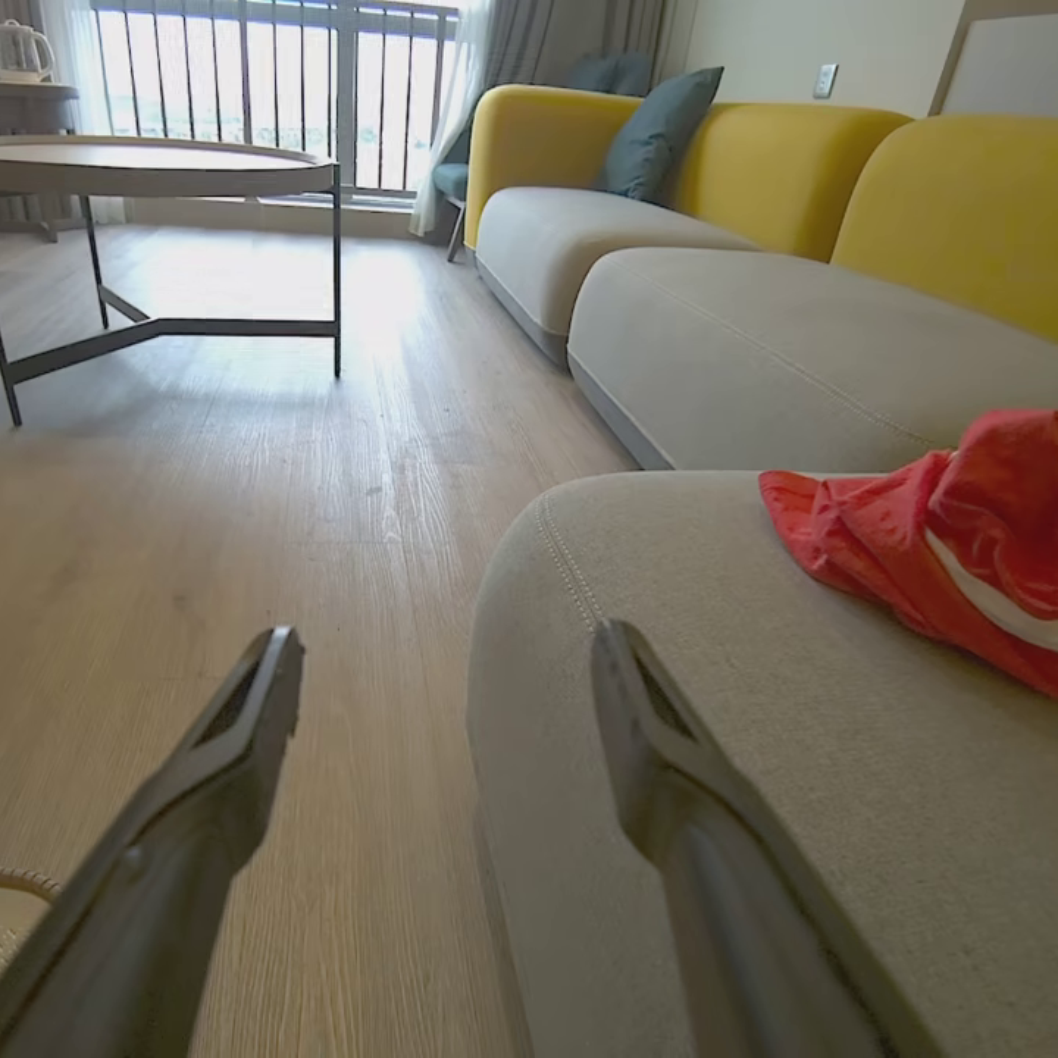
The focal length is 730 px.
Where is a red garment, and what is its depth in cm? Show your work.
Pixel: (973, 538)
Edges: (937, 639), (1055, 412)
Span in the image = √((1055 − 937)² + (639 − 412)²) = 256 px
Physical span ≈ 10.7 cm
Depth = focal length × physical span / span in the image = 730 × 10.7 / 256 = 30.5 cm
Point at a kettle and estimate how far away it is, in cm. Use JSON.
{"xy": [25, 56], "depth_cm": 280.4}
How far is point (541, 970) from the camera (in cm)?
39.3
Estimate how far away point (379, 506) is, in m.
1.200
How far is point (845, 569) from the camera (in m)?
0.374
